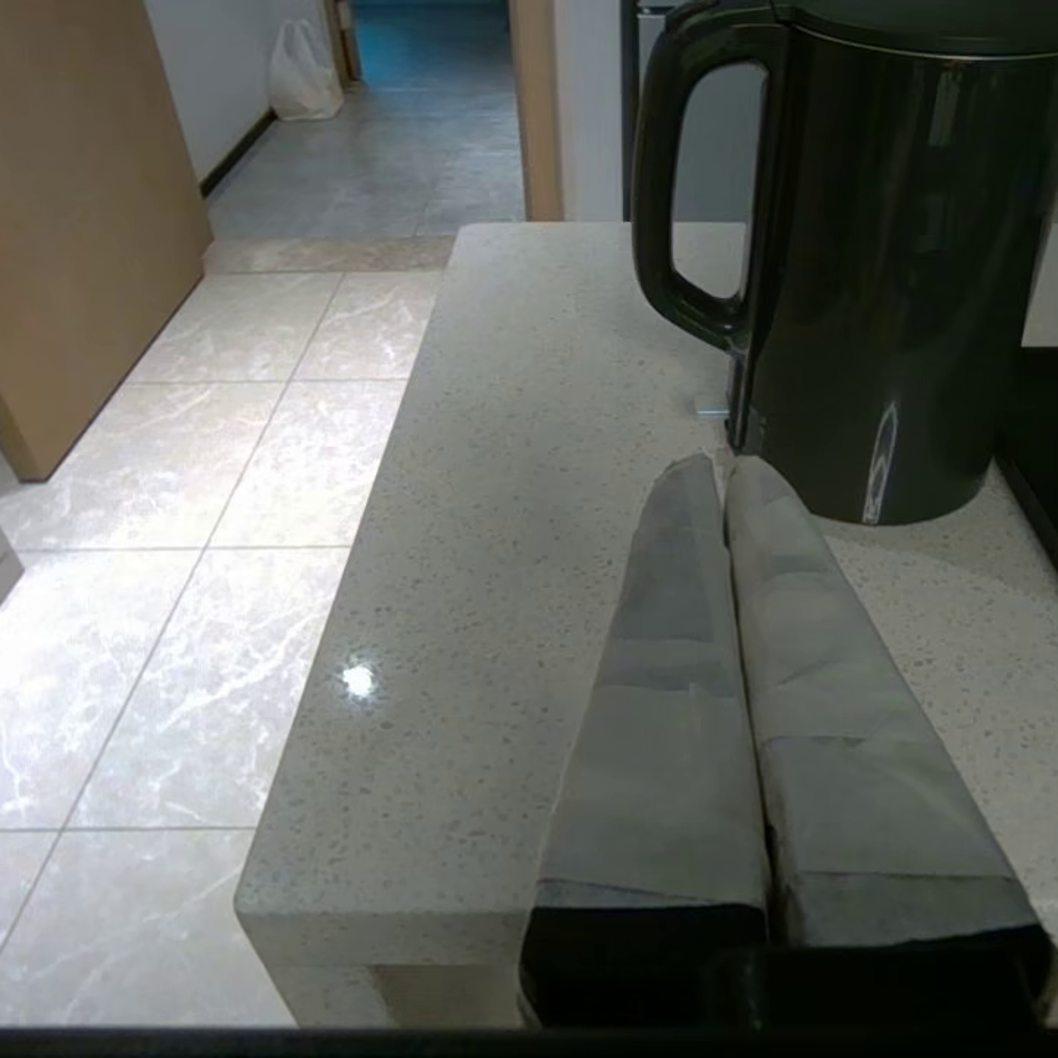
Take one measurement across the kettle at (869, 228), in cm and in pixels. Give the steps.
Actual size ≈ 18.3 cm
Opposite edges: (636, 151), (1033, 283)
Size in pixels = √((1033 - 636)² + (283 - 151)²) = 418 px
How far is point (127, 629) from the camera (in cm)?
165.5
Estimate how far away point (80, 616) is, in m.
1.682
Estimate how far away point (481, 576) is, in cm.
45.2
